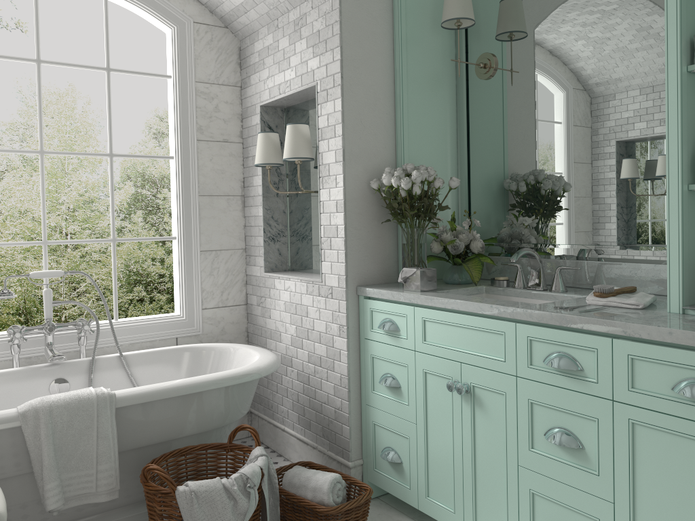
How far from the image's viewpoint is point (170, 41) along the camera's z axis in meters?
3.87

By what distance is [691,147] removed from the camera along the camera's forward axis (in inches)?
83.9

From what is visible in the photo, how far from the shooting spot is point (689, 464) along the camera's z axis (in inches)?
72.0

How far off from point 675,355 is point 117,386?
2805 mm

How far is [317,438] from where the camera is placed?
11.3 feet

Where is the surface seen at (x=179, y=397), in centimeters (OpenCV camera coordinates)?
(-79, 76, 282)

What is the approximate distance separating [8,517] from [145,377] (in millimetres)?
1048

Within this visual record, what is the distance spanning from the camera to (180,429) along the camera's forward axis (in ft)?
9.38

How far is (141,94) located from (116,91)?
35cm

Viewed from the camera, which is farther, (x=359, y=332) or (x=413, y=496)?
(x=359, y=332)

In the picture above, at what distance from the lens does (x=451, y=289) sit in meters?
2.99

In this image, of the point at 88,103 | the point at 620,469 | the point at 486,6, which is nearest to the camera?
the point at 620,469

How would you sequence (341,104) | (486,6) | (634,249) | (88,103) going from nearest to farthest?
(634,249), (341,104), (486,6), (88,103)

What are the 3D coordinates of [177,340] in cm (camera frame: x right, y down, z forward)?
(-110, 68, 389)

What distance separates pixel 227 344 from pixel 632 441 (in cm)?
235

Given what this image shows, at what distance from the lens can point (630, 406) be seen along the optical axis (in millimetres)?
1971

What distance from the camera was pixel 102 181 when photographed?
8459 mm

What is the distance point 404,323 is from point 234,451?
988 mm

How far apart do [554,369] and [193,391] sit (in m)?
1.61

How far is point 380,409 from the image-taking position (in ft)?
10.1

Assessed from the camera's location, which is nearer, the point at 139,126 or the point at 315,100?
the point at 315,100

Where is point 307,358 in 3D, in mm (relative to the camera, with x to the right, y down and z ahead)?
(-232, 721, 3515)

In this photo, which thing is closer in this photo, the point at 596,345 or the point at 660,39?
the point at 596,345
